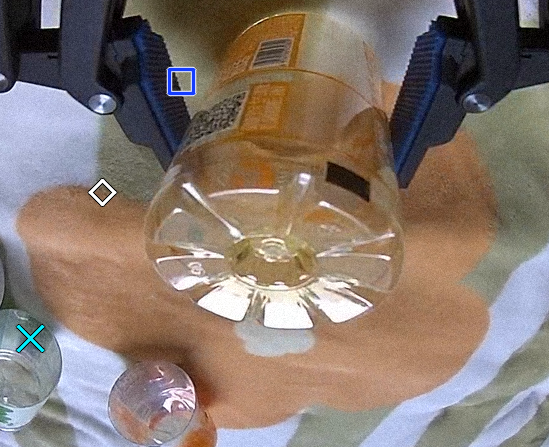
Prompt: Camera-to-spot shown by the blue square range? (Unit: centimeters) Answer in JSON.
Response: {"result_cm": 12.7}

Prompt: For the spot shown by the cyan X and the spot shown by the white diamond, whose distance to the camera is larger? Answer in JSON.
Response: {"result": "spot shown by the cyan X"}

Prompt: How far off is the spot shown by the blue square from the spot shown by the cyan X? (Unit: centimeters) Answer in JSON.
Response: {"result_cm": 17.9}

